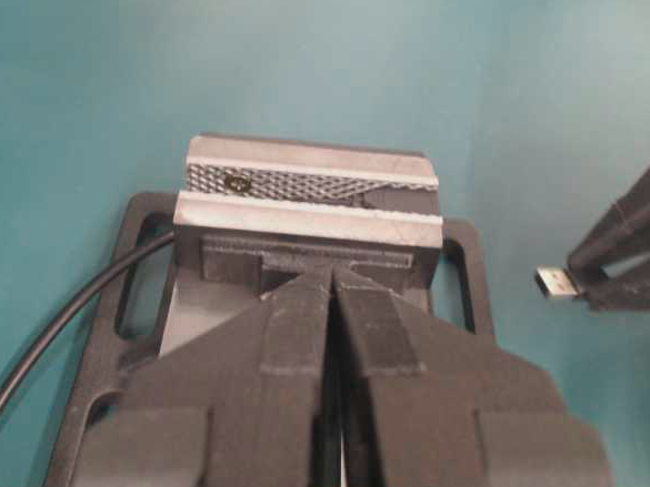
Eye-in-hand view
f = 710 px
So is the surface at (445, 77) further from the camera than 68 centimeters, would you say?
Answer:
no
Give me the depth of the surface at (645, 122).
Answer:
43.0 centimeters
How far apart are the surface at (645, 122) and the surface at (30, 263) in real space, point to point?
Answer:
35.4 centimeters
Taking depth into account, what's the distance between the surface at (375, 54) and the surface at (613, 7)?
Answer:
20.2 centimeters
For this photo, is the surface at (375, 54) or the surface at (30, 263) closer to the camera?
Answer:
the surface at (30, 263)
What's the camera depth reading for the surface at (613, 7)?
Answer:
52.0 centimeters
